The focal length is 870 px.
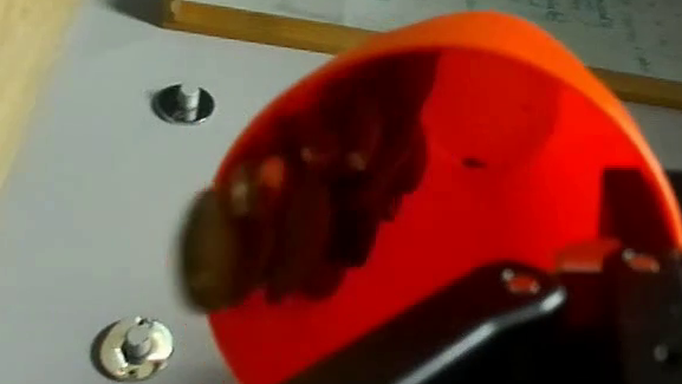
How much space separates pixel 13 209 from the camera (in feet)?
2.76

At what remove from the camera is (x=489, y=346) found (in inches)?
4.33

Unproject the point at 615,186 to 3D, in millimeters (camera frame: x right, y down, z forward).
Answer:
(50, -1, 152)

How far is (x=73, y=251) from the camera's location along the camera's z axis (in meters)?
0.82

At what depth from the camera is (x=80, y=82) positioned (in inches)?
38.58

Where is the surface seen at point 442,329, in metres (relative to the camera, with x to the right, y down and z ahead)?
(0.013, 0.017, 0.110)

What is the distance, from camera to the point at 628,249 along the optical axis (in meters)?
0.13

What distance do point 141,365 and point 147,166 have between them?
9.09 inches

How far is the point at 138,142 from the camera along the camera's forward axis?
3.000ft

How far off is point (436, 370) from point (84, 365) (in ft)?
2.25

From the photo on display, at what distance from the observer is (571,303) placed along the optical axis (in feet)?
0.40

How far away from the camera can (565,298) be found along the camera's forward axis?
0.12m

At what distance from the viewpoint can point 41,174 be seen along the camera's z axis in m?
0.87

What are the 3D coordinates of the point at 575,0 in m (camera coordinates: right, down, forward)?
(0.380, -0.312, 1.362)

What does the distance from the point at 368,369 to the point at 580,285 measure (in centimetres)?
4.0
